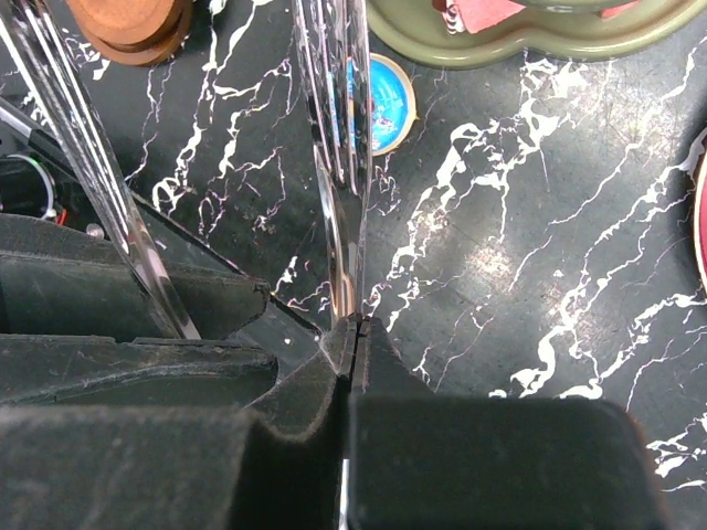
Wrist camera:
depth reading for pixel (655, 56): 29.3 cm.
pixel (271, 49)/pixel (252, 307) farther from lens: Pixel (271, 49).
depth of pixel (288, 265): 42.3 cm.
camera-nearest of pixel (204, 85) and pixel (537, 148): Pixel (537, 148).
